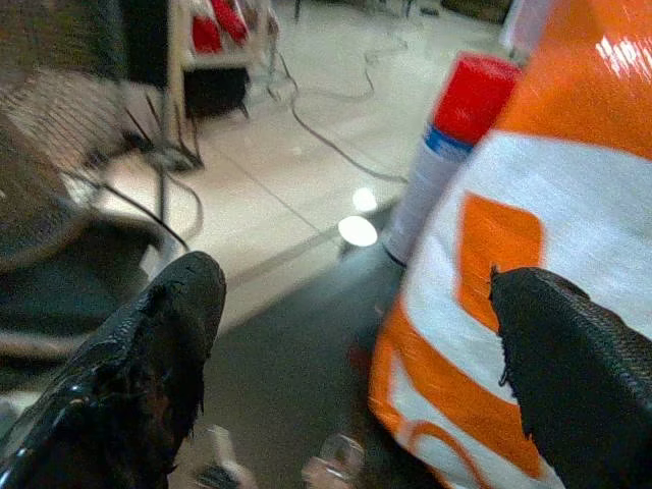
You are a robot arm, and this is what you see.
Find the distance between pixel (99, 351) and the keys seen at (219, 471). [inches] 9
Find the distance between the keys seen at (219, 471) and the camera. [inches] 10
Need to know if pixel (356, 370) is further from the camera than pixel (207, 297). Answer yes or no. yes
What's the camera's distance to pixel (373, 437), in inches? 11
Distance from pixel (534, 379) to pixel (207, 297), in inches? 3
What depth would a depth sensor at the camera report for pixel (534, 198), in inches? 7
